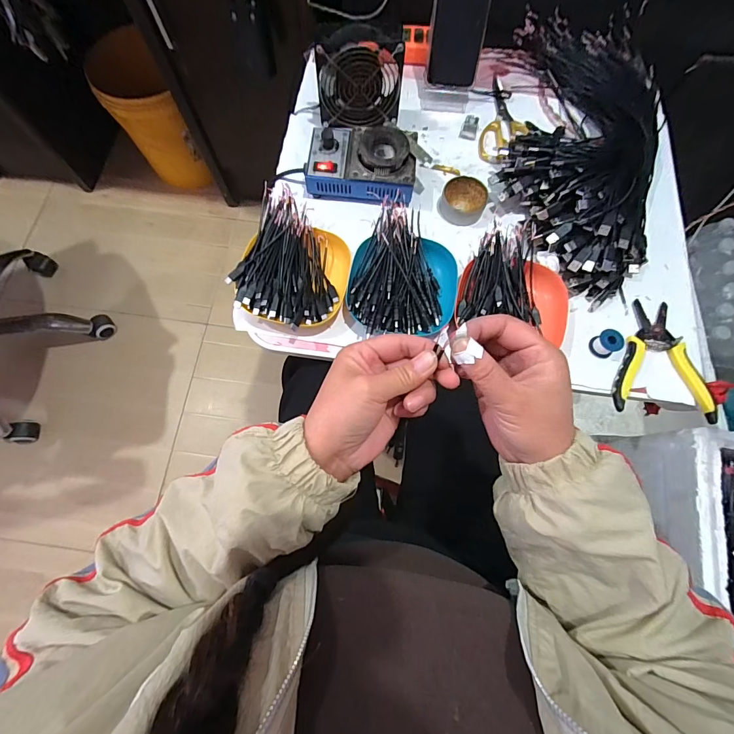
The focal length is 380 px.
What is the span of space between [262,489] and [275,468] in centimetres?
1.7

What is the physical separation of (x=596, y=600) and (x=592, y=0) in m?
1.111

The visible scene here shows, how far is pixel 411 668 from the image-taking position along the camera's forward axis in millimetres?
210

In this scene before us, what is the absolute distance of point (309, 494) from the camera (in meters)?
0.268

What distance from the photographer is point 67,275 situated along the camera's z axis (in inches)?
42.81

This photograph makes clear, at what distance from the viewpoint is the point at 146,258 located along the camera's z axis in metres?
1.114

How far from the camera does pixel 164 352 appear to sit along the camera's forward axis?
1.016m

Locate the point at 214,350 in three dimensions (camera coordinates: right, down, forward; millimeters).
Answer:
(-416, -46, 1028)

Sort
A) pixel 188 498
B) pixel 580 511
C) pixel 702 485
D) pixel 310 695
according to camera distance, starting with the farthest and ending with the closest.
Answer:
pixel 702 485
pixel 188 498
pixel 580 511
pixel 310 695

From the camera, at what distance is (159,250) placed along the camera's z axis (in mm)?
1121

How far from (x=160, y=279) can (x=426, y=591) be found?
1.110 m

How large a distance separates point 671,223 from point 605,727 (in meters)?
0.614

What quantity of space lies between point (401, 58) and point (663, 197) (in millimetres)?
431

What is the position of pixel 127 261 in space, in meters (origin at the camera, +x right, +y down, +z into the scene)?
(-0.708, -0.313, 1.112)

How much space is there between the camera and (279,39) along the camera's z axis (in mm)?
719

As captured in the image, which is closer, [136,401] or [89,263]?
[136,401]

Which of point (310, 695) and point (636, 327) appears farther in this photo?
point (636, 327)

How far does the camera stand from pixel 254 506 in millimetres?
248

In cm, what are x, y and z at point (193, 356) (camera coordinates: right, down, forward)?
(-47.0, -2.9, 102.0)

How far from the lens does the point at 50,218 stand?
45.60 inches

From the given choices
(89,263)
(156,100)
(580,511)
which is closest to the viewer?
(580,511)

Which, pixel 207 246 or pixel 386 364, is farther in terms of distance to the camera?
pixel 207 246

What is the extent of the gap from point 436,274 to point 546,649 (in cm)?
39.8
